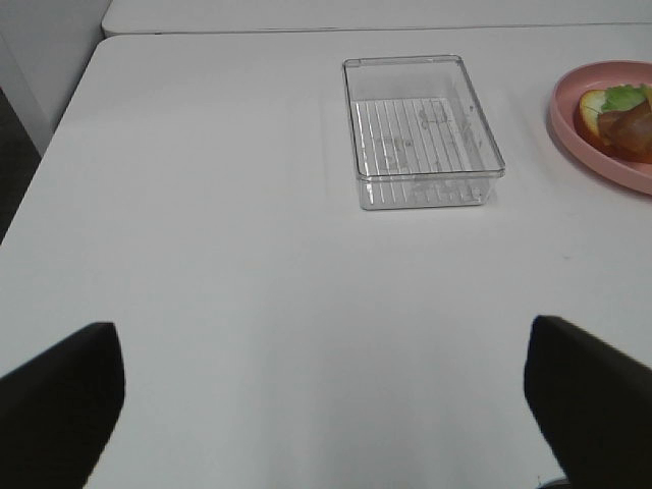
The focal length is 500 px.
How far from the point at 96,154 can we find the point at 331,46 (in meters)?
0.330

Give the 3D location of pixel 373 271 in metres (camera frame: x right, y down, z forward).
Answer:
(0.043, 0.043, 0.435)

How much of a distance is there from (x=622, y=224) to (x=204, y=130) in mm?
432

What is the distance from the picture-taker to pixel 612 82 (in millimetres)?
595

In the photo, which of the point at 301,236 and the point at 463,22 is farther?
the point at 463,22

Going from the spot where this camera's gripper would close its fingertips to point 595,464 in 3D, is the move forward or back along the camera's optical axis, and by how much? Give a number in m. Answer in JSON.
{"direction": "back", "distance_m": 0.025}

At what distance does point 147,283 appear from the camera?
1.401 ft

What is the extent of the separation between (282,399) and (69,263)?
22.7 centimetres

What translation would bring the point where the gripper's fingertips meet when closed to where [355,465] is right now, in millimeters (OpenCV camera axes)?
(21, 127, 210)

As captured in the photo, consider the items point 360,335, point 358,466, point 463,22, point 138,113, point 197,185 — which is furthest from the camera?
point 463,22

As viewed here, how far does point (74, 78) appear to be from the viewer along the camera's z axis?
2.067ft

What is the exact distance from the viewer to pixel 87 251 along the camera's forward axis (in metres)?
0.450

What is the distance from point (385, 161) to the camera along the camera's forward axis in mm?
528

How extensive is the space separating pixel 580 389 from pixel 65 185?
51.3cm

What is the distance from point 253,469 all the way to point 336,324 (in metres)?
0.120

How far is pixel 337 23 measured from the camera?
28.00 inches

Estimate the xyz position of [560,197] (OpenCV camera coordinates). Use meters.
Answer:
(0.231, -0.024, 0.494)

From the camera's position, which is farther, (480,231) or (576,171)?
(576,171)

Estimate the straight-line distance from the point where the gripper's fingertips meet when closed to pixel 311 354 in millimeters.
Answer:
271

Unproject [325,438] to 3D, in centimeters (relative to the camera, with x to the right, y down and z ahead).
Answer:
(0.1, 14.6, 34.2)

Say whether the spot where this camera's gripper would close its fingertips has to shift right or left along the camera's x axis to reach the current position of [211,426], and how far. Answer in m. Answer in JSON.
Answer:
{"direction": "left", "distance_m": 0.077}

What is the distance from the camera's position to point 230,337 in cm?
39.3

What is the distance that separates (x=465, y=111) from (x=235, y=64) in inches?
11.69

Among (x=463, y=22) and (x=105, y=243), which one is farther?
(x=463, y=22)

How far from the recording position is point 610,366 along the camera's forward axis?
0.093 m

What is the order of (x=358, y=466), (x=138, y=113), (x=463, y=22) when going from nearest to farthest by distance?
(x=358, y=466), (x=138, y=113), (x=463, y=22)

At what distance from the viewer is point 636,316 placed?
40.6 centimetres
